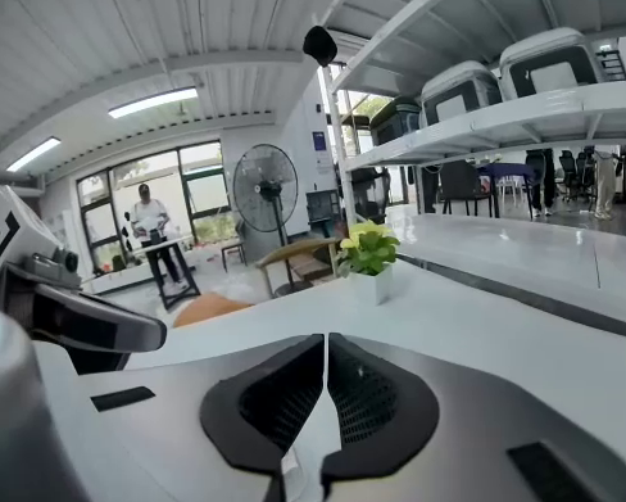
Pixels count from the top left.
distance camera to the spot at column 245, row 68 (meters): 1.98
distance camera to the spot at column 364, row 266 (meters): 0.34
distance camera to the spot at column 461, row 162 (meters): 1.33
